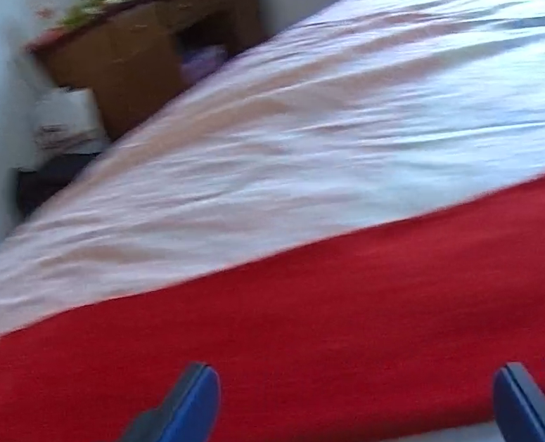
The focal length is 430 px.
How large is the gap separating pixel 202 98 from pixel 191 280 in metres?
0.344

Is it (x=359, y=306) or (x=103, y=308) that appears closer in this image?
(x=359, y=306)

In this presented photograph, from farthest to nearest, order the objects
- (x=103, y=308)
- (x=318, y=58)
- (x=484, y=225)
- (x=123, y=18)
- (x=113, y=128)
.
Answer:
(x=113, y=128) > (x=123, y=18) > (x=318, y=58) > (x=103, y=308) > (x=484, y=225)

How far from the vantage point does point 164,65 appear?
1.702 metres

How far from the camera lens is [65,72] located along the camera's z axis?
166.6 centimetres

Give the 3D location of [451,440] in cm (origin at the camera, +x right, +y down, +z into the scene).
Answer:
(6.3, 8.0, 13.2)

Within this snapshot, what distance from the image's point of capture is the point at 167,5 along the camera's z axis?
5.471 feet

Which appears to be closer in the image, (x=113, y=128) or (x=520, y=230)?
(x=520, y=230)

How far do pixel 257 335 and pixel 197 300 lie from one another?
4.7 centimetres

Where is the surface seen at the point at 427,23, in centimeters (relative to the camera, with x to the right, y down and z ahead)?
(22.4, -31.0, 58.1)

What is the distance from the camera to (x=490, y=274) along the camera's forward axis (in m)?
0.184

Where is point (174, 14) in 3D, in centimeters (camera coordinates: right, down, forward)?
(-46.7, -90.9, 172.3)

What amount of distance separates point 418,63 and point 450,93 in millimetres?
85

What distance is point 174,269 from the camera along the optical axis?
0.260m

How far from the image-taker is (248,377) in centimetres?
17.9

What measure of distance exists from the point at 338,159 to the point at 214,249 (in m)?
0.119

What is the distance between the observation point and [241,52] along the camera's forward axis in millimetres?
2181

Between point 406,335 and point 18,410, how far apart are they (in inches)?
7.98

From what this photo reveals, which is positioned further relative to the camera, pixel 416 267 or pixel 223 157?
pixel 223 157

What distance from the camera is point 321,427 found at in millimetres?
151

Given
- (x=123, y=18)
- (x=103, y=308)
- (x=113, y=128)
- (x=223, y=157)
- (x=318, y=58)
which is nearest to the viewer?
(x=103, y=308)

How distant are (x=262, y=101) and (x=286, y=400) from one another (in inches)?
12.57

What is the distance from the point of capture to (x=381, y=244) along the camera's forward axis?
0.743ft
